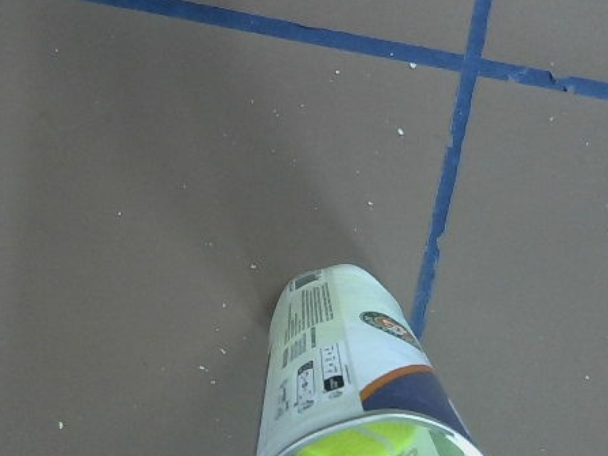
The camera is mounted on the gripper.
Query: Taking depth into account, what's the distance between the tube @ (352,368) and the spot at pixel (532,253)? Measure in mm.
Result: Somewhere around 198 mm.
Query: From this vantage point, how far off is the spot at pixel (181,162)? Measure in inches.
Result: Maybe 14.3 in.
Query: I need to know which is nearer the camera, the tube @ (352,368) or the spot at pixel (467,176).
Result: Closer: the tube @ (352,368)
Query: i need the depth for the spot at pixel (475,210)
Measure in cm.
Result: The spot at pixel (475,210) sits about 36.8 cm away.
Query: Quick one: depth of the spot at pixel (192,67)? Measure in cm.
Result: Looks like 35.3 cm.
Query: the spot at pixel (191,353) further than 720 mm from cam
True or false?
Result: False
